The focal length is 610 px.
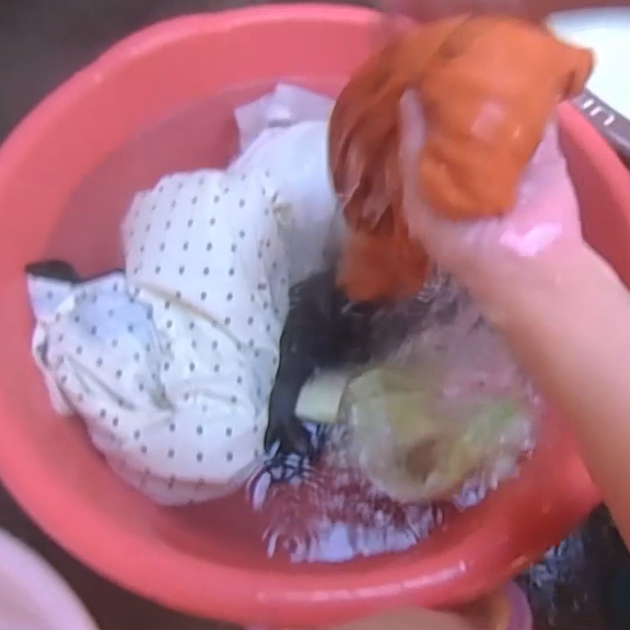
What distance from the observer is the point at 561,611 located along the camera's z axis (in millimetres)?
577

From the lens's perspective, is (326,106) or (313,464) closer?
(313,464)

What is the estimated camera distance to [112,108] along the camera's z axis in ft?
2.020

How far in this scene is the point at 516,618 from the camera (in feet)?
1.816

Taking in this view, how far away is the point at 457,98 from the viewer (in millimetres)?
287

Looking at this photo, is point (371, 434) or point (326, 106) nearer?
point (371, 434)

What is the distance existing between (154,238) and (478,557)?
1.190 feet

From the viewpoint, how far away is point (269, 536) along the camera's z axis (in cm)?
45.4

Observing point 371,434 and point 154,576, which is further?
point 371,434

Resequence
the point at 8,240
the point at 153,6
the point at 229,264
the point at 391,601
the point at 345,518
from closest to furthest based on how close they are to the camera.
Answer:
the point at 391,601 < the point at 345,518 < the point at 229,264 < the point at 8,240 < the point at 153,6

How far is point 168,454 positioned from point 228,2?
35.53 inches

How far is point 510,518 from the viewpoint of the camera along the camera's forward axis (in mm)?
417

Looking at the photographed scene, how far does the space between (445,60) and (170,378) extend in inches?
13.03

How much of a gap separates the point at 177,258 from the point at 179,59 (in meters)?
0.230

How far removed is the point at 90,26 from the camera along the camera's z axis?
1.003 m

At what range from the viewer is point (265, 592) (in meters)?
0.382

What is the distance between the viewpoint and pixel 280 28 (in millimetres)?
637

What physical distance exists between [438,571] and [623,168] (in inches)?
16.22

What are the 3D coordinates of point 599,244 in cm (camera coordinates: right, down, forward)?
(26.7, -6.6, 57.4)

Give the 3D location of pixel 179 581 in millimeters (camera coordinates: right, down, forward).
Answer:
(-84, 167, 383)

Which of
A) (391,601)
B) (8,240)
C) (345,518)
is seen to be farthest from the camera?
(8,240)

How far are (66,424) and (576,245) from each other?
1.341 ft

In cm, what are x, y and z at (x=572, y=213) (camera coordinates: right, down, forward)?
(13.7, -5.4, 32.7)
